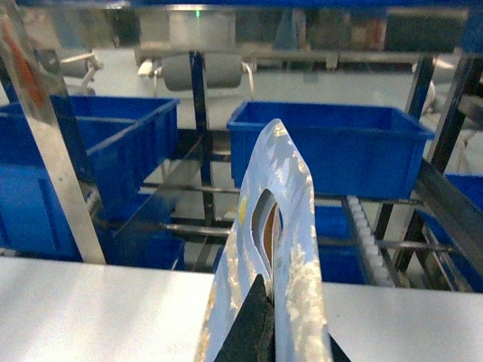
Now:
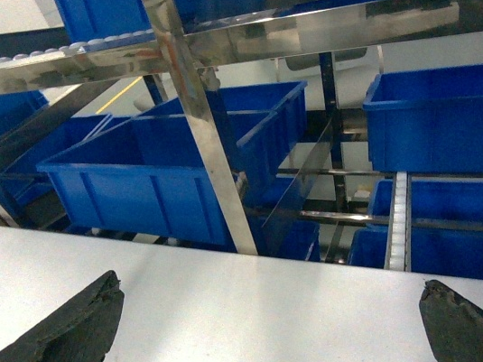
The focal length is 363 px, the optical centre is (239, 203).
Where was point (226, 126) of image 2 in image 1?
[72, 124]
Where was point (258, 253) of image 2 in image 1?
[106, 262]
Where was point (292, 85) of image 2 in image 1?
[164, 101]
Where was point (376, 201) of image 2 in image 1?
hidden
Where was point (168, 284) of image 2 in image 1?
out of view
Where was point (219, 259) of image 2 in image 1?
[60, 268]
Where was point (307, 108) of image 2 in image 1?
[179, 126]
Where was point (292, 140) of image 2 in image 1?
[161, 154]
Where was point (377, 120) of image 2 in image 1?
[239, 140]
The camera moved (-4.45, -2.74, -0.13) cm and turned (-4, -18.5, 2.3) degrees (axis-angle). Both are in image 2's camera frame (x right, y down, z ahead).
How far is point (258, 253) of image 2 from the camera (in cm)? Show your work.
Same point in image 1: (106, 262)
Lens distortion: small
Corrected for the turn = (106, 262) rotated by (4, 18.5, -2.3) degrees = (231, 236)
Parallax in x = 231 - 258 = -27 px
Pixels from centre = 231 - 239 = -8 px
Depth = (focal length · move right - pixels from centre · move ahead) / parallax = (363 · (-4.45) - (-8) · (-0.13)) / (-27) = (-1615.35 - 1.04) / (-27) = -1616.39 / (-27) = 59.9 cm
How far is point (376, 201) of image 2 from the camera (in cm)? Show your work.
Same point in image 1: hidden, so can't triangulate
Estimated depth ≈ 118.8 cm
